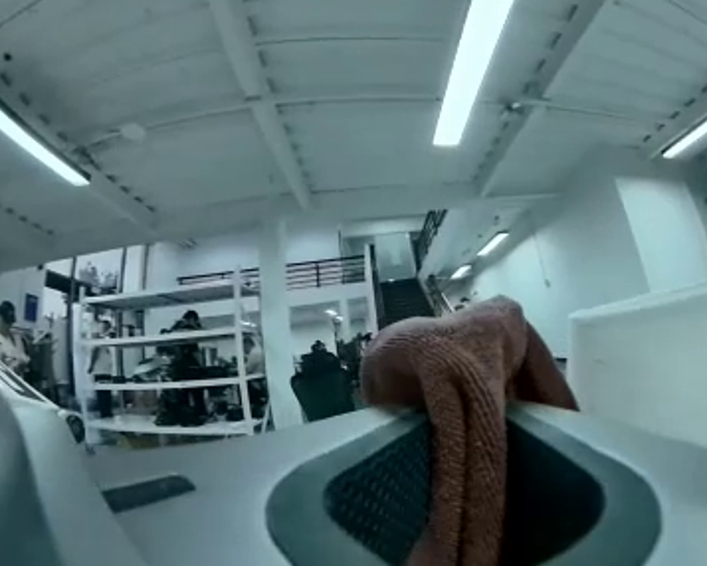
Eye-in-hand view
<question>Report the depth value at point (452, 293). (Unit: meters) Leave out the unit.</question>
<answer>5.605</answer>
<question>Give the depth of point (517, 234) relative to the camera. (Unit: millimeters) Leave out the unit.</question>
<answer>4371</answer>
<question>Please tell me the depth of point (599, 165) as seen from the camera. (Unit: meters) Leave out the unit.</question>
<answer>2.378</answer>
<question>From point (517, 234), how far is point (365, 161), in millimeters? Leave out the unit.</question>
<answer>3004</answer>
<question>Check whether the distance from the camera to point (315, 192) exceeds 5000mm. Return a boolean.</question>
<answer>False</answer>
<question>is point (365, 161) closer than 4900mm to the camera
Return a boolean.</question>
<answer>True</answer>
